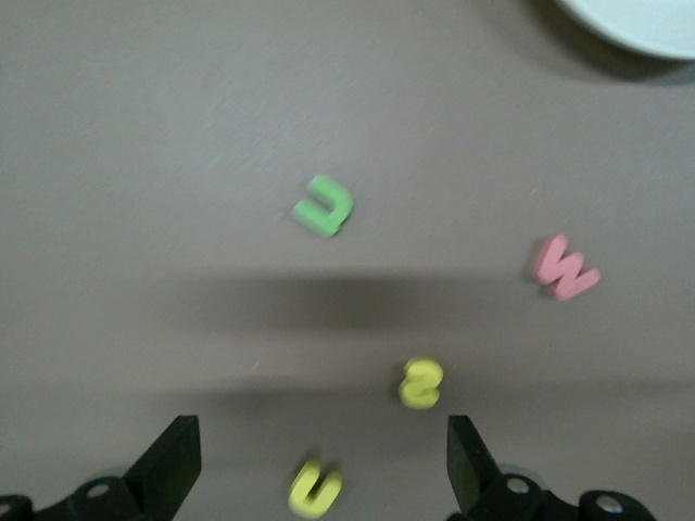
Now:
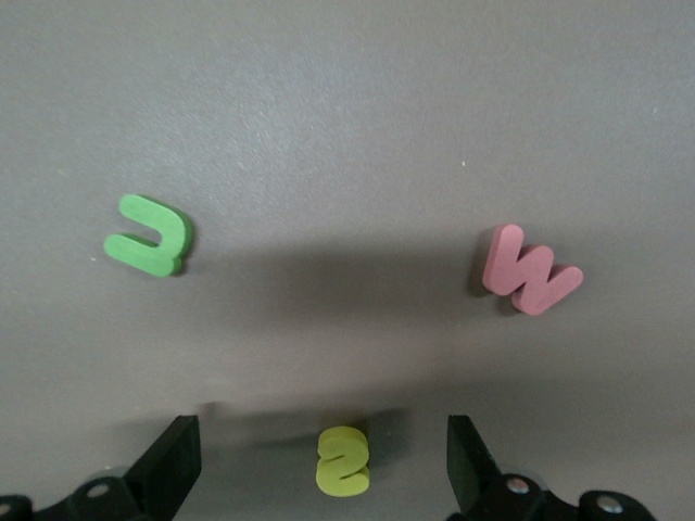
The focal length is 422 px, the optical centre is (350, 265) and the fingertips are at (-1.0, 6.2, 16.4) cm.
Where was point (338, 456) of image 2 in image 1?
[419, 377]
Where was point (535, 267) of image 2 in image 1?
[570, 267]
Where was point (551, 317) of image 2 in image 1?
[575, 303]
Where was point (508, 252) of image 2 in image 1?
[554, 254]
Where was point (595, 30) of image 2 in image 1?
[628, 119]
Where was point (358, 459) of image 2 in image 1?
[433, 382]
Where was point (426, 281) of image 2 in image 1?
[496, 267]
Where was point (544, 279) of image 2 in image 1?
[574, 276]
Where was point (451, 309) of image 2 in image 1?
[508, 289]
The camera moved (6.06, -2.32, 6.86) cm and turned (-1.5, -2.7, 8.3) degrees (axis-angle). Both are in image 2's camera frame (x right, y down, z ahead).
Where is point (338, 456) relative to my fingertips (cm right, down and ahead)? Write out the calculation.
Same point in image 1: (419, 377)
Lens distortion: small
Without the rotation = (419, 377) rotated by (1.5, 2.7, -8.3) degrees = (454, 354)
Disparity in x = 454 - 338 = 116 px
Pixels from centre = 454 - 350 = 104 px
Depth = (focal length * move right - pixels from centre * move ahead) / disparity = (422 * 6.06 - 104 * 6.86) / 116 = (2557.32 - 713.44) / 116 = 1843.88 / 116 = 15.9 cm
Right of the camera = (x - centre x) * depth / focal length = (338 - 350) * 15.9 / 422 = -0.5 cm
Down from the camera = (y - centre y) * depth / focal length = (456 - 265) * 15.9 / 422 = 7.2 cm
Offset = (right, down, depth) - fingertips = (-0.5, 7.2, 15.9) - (-1.0, 6.2, 16.4) = (0.5, 1.0, -0.5) cm
Between the fingers? yes
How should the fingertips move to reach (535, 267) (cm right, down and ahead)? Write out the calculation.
Same point in image 1: (570, 267)
Lens distortion: small
Without the rotation = (570, 267) rotated by (1.5, 2.7, -8.3) degrees = (593, 222)
Disparity in x = 593 - 535 = 58 px
Pixels from centre = 593 - 350 = 243 px
Depth = (focal length * move right - pixels from centre * move ahead) / disparity = (422 * 6.06 - 243 * 6.86) / 58 = (2557.32 - 1666.98) / 58 = 890.34 / 58 = 15.4 cm
Right of the camera = (x - centre x) * depth / focal length = (535 - 350) * 15.4 / 422 = 6.8 cm
Down from the camera = (y - centre y) * depth / focal length = (267 - 265) * 15.4 / 422 = 0.1 cm
Offset = (right, down, depth) - fingertips = (6.8, 0.1, 15.4) - (-1.0, 6.2, 16.4) = (7.8, -6.1, -1.0) cm
Between the fingers? no
